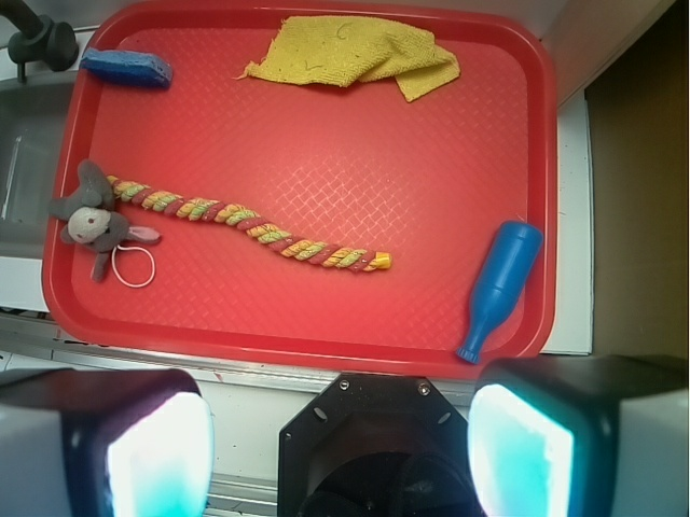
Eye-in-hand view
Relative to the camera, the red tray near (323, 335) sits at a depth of 28.4cm.
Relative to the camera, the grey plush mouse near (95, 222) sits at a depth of 26.5cm.
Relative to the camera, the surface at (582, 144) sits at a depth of 28.8cm.
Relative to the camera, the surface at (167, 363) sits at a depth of 28.8cm.
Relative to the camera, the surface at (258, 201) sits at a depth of 29.7cm.
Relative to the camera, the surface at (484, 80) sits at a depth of 29.7cm.
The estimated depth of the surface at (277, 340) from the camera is 28.2cm.
